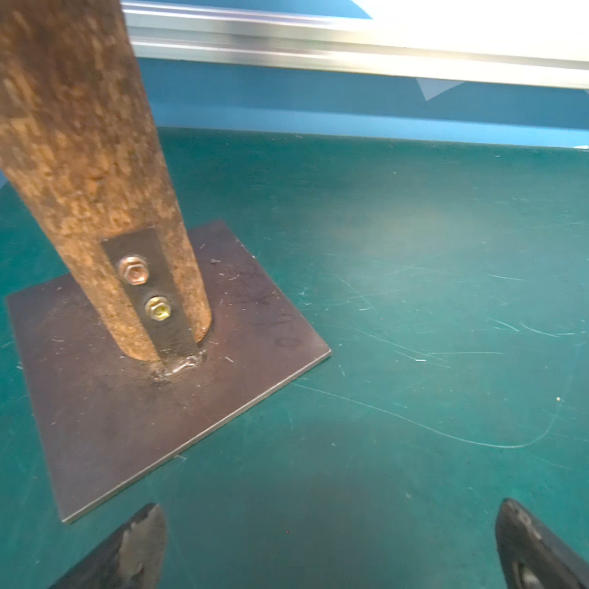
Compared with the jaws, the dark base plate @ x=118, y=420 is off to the left.
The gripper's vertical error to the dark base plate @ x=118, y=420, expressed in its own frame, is 23 millimeters down.
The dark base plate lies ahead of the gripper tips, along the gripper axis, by 59 millimeters.
